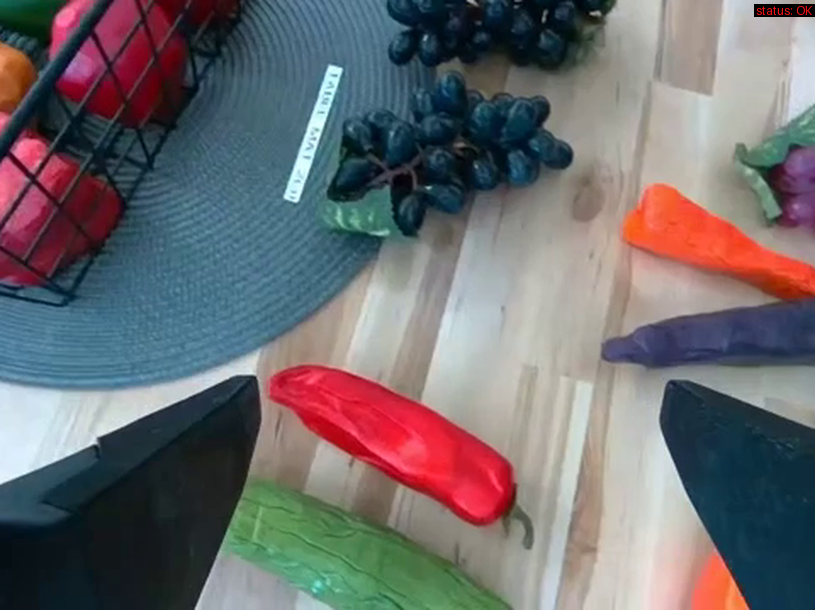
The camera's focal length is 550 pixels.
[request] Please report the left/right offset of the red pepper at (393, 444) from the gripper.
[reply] Left by 24mm.
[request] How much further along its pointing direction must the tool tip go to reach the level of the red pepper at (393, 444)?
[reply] 120mm.
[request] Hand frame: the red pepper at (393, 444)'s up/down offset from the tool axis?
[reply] Down by 90mm.
